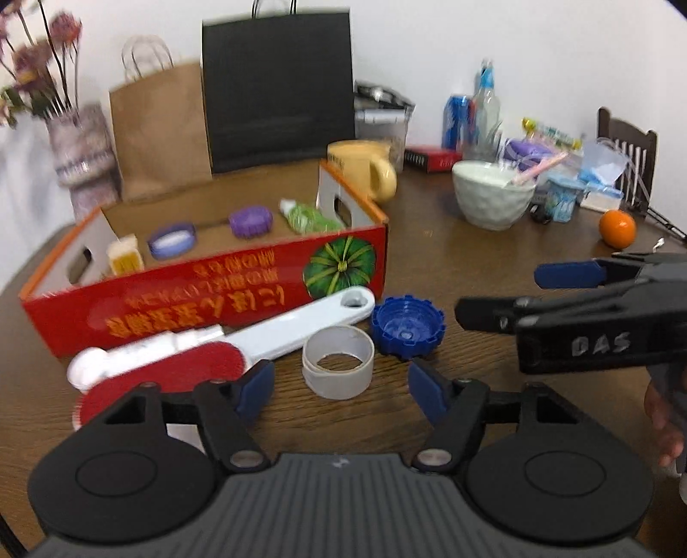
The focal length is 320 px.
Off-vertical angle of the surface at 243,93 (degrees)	3
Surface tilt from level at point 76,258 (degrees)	80
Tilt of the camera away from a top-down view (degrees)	55
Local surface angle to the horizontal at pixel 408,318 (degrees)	15
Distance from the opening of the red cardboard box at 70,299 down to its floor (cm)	7
